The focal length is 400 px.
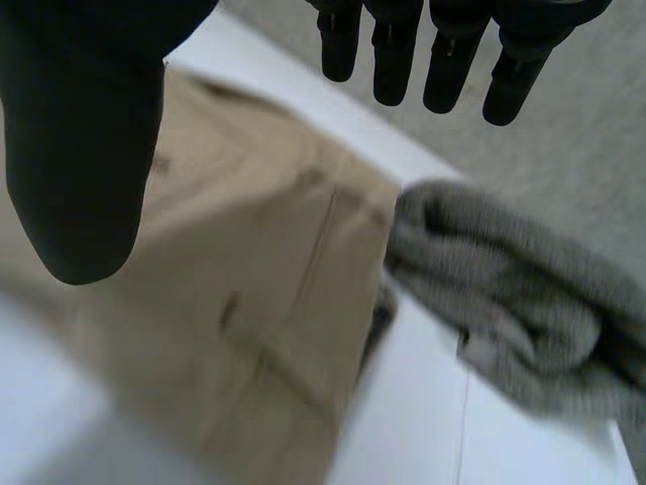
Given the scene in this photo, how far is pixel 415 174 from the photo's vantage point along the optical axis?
21.57 inches

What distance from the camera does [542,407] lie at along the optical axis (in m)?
0.237

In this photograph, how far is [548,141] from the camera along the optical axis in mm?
573

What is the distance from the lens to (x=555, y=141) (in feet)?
1.870

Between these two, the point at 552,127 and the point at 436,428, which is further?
the point at 552,127

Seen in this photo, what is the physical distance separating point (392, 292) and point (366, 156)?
0.264 m

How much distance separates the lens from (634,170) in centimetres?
54.8

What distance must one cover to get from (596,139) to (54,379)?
0.660m

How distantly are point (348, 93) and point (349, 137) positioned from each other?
0.171 meters

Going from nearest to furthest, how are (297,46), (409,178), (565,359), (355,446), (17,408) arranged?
(17,408)
(355,446)
(565,359)
(409,178)
(297,46)

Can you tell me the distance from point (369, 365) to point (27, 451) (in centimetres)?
15.2

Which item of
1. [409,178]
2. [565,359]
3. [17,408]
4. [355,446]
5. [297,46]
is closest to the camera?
[17,408]

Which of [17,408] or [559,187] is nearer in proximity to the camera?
[17,408]

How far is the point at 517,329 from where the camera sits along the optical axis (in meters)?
0.244

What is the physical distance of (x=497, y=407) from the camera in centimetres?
24.2

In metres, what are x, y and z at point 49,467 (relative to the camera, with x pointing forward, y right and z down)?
(0.121, -0.083, 0.070)

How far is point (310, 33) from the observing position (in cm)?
63.9

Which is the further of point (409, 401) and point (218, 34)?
point (218, 34)

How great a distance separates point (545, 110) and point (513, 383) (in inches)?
18.32

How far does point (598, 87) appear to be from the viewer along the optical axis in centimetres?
52.8

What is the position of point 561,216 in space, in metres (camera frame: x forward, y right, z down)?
(0.604, 0.370, -0.035)

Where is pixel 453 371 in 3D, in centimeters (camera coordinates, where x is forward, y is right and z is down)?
(24.9, 8.4, 8.3)

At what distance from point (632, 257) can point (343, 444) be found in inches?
24.35
